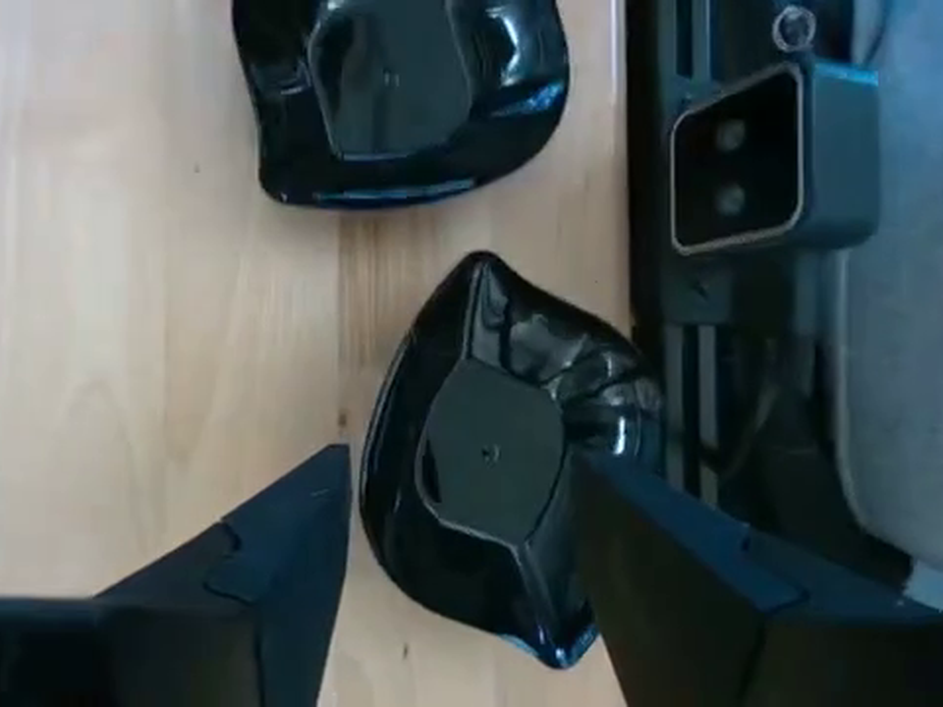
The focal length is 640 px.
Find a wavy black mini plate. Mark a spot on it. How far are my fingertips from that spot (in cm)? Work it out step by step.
Where the fingertips would meet: at (439, 470), depth: about 11.0 cm
Wavy black mini plate: at (407, 89), depth: about 14.4 cm
Forward = object depth - fingertip depth = 14.4 - 11.0 = 3.4 cm
Right of the fingertips: about -0.4 cm
Down from the fingertips: about -8.0 cm
Distance = sqrt(forward^2 + right^2 + down^2) = sqrt(3.4^2 + (-0.4)^2 + (-8.0)^2) = 8.7 cm
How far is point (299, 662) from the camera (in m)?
0.080
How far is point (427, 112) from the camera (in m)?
0.145
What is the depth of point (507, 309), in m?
0.149
